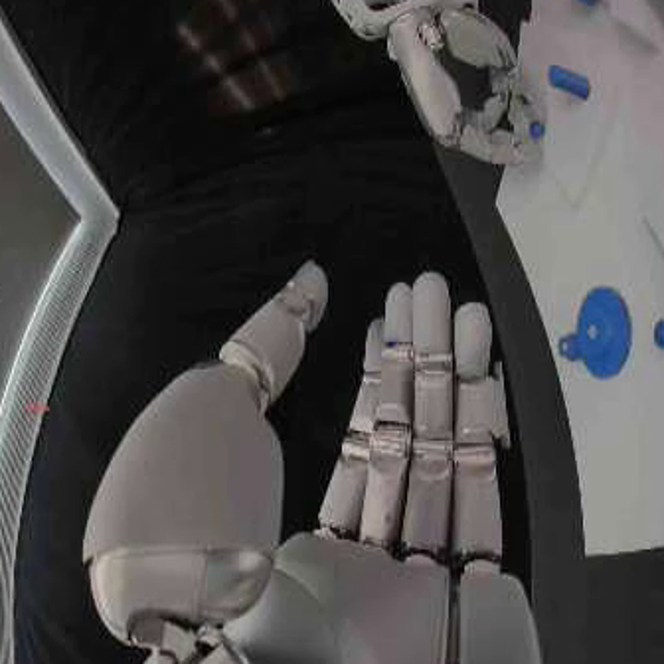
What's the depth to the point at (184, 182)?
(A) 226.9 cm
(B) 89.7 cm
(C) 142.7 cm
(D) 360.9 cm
(C) 142.7 cm
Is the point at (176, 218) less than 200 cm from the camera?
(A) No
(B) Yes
(B) Yes
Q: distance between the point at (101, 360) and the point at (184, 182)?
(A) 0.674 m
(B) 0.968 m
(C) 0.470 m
(B) 0.968 m
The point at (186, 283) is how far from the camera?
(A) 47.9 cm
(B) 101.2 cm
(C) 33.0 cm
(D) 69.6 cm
(B) 101.2 cm
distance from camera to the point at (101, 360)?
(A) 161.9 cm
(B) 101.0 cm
(B) 101.0 cm
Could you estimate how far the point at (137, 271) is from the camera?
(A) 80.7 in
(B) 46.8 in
(B) 46.8 in
